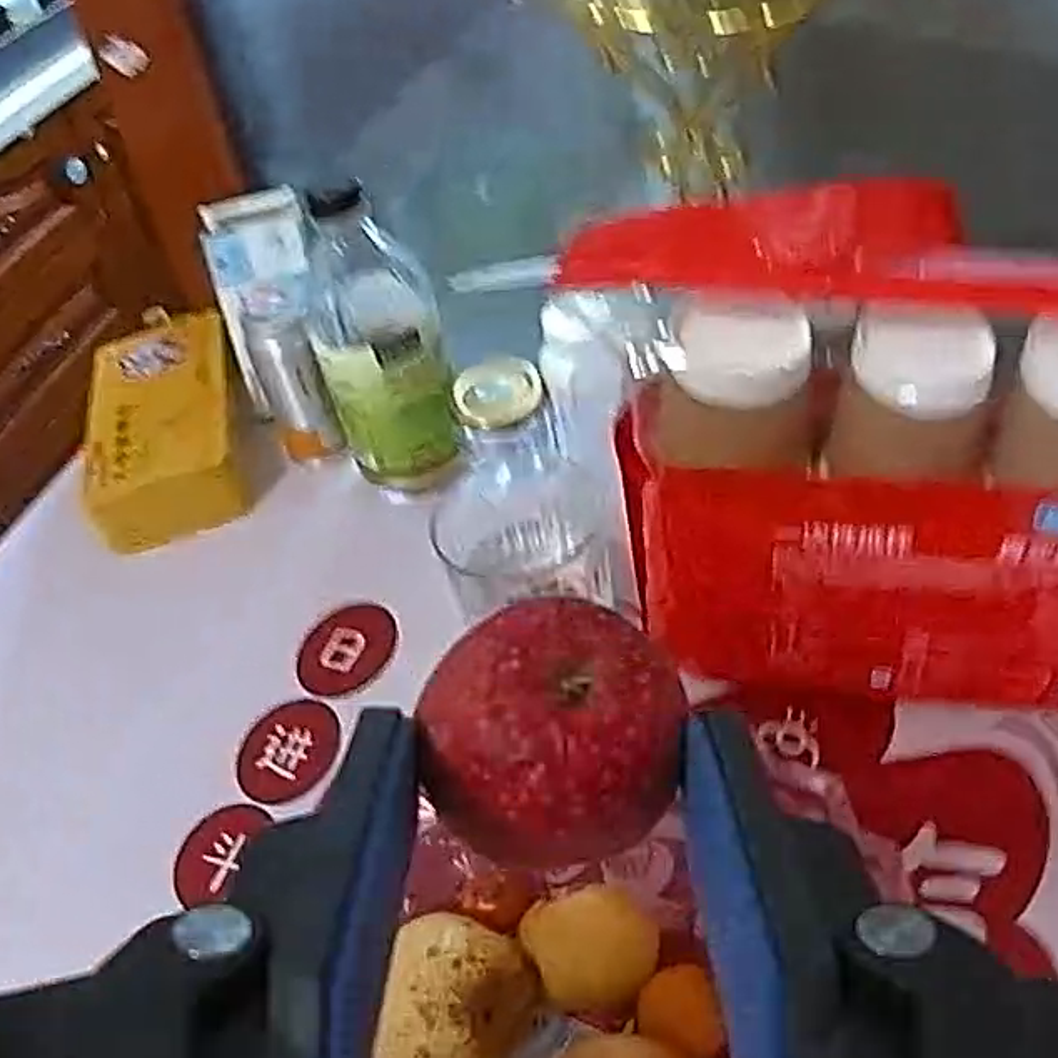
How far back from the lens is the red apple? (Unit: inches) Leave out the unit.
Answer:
4.4
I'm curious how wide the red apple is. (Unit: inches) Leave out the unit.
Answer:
1.2
